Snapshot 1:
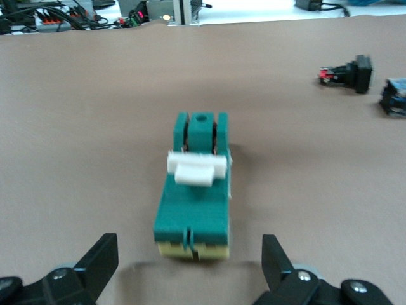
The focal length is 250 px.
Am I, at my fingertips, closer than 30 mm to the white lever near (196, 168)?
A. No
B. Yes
A. No
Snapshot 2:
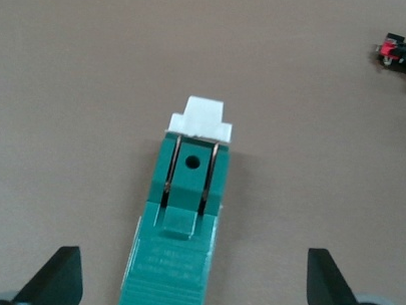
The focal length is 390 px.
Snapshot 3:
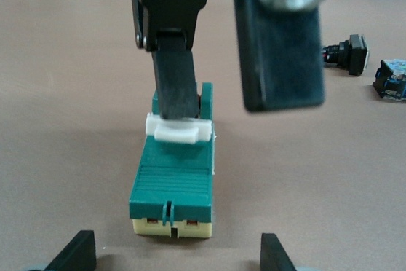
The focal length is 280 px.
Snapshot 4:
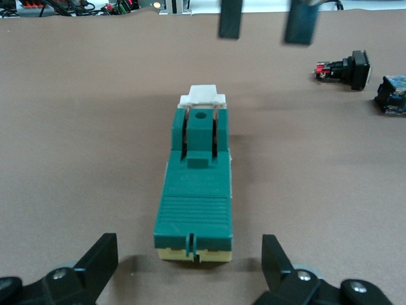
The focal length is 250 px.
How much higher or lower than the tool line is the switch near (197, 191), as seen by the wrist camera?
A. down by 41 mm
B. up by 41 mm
B. up by 41 mm
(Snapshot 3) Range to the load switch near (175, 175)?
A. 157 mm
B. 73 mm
A. 157 mm
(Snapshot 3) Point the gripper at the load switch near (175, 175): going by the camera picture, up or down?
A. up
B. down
A. up
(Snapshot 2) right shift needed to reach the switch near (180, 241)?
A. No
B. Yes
A. No
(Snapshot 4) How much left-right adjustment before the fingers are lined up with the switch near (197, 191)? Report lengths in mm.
right by 6 mm
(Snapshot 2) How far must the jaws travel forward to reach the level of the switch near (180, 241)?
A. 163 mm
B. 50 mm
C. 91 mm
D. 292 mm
B. 50 mm
